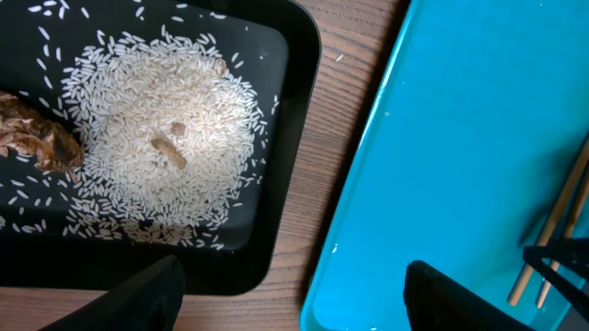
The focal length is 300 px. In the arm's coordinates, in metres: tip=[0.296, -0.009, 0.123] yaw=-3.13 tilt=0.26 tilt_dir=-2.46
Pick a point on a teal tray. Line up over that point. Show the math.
Teal tray: at (477, 125)
Where the gripper would land: (257, 161)
Offset right in the image ≈ 0.185 m
Offset up in the image ≈ 0.021 m
Image right, in the arm's axes = (cos(yaw), sin(yaw)) = (cos(-3.13), sin(-3.13)) = (-1.000, -0.012)
Image up, in the arm's axes = (-sin(yaw), cos(yaw)) = (0.012, -1.000)
Move = offset right · image right + offset up · image up = 0.185 · (-1.000, -0.012) + 0.021 · (0.012, -1.000) = (-0.185, -0.023) m
Goal = tip + move = (0.296, -0.009) + (-0.185, -0.023) = (0.111, -0.032) m
Distance to move = √((-0.185)² + (-0.023)²) = 0.186 m
Lined up to begin with (within 0.02 m)? 0.186 ≥ 0.02, so no
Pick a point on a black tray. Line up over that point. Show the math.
Black tray: at (50, 260)
Where the gripper would land: (257, 161)
Offset right in the image ≈ -0.139 m
Offset up in the image ≈ -0.057 m
Image right, in the arm's axes = (cos(yaw), sin(yaw)) = (cos(-3.13), sin(-3.13)) = (-1.000, -0.012)
Image up, in the arm's axes = (-sin(yaw), cos(yaw)) = (0.012, -1.000)
Move = offset right · image right + offset up · image up = -0.139 · (-1.000, -0.012) + (-0.057) · (0.012, -1.000) = (0.138, 0.059) m
Goal = tip + move = (0.296, -0.009) + (0.138, 0.059) = (0.434, 0.050) m
Distance to move = √(0.138² + 0.059²) = 0.150 m
Lined up to begin with (within 0.02 m)? 0.150 ≥ 0.02, so no
